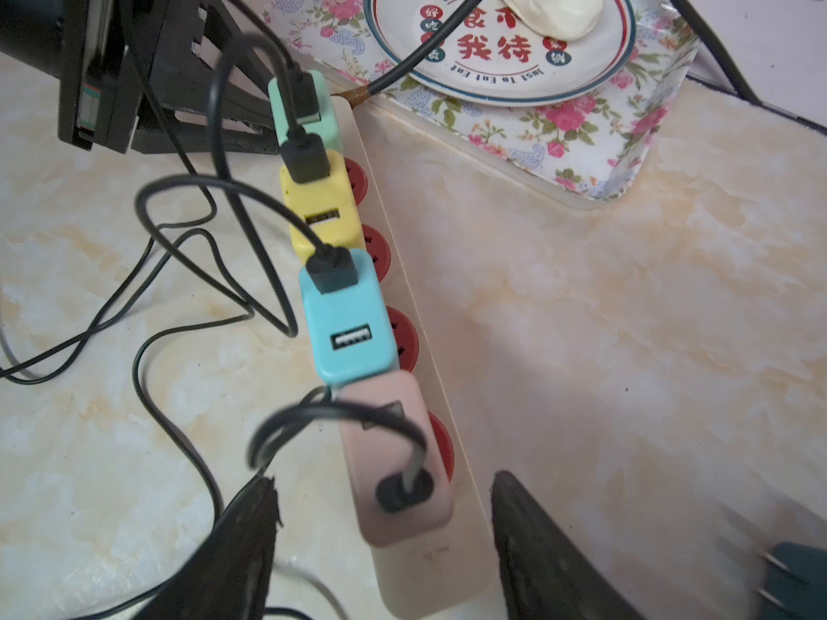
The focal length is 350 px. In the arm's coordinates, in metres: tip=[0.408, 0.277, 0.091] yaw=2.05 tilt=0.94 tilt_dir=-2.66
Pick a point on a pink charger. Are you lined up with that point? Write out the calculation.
Pink charger: pixel (377, 450)
Going straight down, the gripper lands at: (386, 496)
Gap right in the picture ≈ -0.003 m
Gap up in the picture ≈ 0.010 m
Picture right, in the arm's axes = (cos(yaw), sin(yaw)) = (cos(2.05), sin(2.05)) = (-0.461, 0.887)
Picture up, in the arm's axes = (-sin(yaw), cos(yaw)) = (-0.887, -0.461)
Move = gap right × picture right + gap up × picture up = -0.003 × (-0.461, 0.887) + 0.010 × (-0.887, -0.461) = (-0.007, -0.007) m
Goal = tip + move = (0.408, 0.277) + (-0.007, -0.007) = (0.401, 0.270) m
Length of the move = √((-0.007)² + (-0.007)²) = 0.010 m
Lined up (within 0.02 m)? 0.010 < 0.02, so yes
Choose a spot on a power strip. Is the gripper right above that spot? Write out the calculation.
Power strip: pixel (435, 569)
Going straight down, the gripper lands at: (386, 496)
Gap right in the picture ≈ 0.019 m
Gap up in the picture ≈ -0.022 m
Picture right, in the arm's axes = (cos(yaw), sin(yaw)) = (cos(2.05), sin(2.05)) = (-0.461, 0.887)
Picture up, in the arm's axes = (-sin(yaw), cos(yaw)) = (-0.887, -0.461)
Move = gap right × picture right + gap up × picture up = 0.019 × (-0.461, 0.887) + (-0.022) × (-0.887, -0.461) = (0.011, 0.027) m
Goal = tip + move = (0.408, 0.277) + (0.011, 0.027) = (0.419, 0.304) m
Length of the move = √(0.011² + 0.027²) = 0.029 m
Lined up (within 0.02 m)? 0.029 ≥ 0.02, so no
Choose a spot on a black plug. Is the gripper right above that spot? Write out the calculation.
Black plug: pixel (332, 269)
Going straight down, the gripper lands at: (386, 496)
Gap right in the picture ≈ -0.017 m
Gap up in the picture ≈ 0.057 m
Picture right, in the arm's axes = (cos(yaw), sin(yaw)) = (cos(2.05), sin(2.05)) = (-0.461, 0.887)
Picture up, in the arm's axes = (-sin(yaw), cos(yaw)) = (-0.887, -0.461)
Move = gap right × picture right + gap up × picture up = -0.017 × (-0.461, 0.887) + 0.057 × (-0.887, -0.461) = (-0.043, -0.041) m
Goal = tip + move = (0.408, 0.277) + (-0.043, -0.041) = (0.365, 0.236) m
Length of the move = √((-0.043)² + (-0.041)²) = 0.059 m
Lined up (within 0.02 m)? 0.059 ≥ 0.02, so no
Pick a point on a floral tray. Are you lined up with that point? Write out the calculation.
Floral tray: pixel (580, 143)
Going straight down, the gripper lands at: (386, 496)
Gap right in the picture ≈ 0.135 m
Gap up in the picture ≈ 0.204 m
Picture right, in the arm's axes = (cos(yaw), sin(yaw)) = (cos(2.05), sin(2.05)) = (-0.461, 0.887)
Picture up, in the arm's axes = (-sin(yaw), cos(yaw)) = (-0.887, -0.461)
Move = gap right × picture right + gap up × picture up = 0.135 × (-0.461, 0.887) + 0.204 × (-0.887, -0.461) = (-0.243, 0.026) m
Goal = tip + move = (0.408, 0.277) + (-0.243, 0.026) = (0.165, 0.303) m
Length of the move = √((-0.243)² + 0.026²) = 0.244 m
Lined up (within 0.02 m)? 0.244 ≥ 0.02, so no
